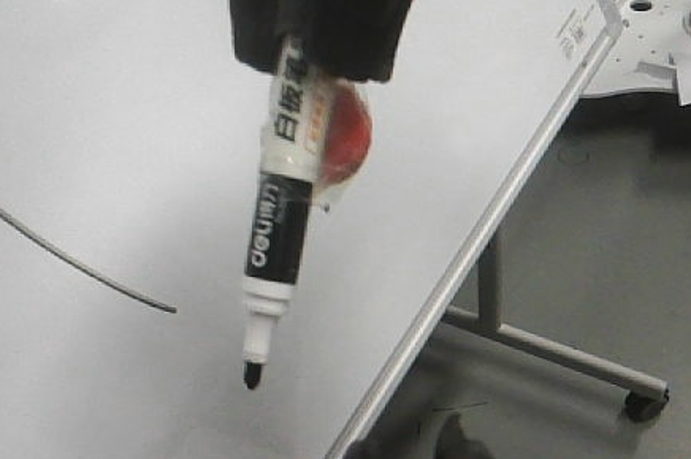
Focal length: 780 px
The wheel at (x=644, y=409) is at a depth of 1333 mm.
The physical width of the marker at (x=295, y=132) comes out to 14 mm.
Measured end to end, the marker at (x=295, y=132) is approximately 92 mm.
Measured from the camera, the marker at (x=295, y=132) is 201 mm away.
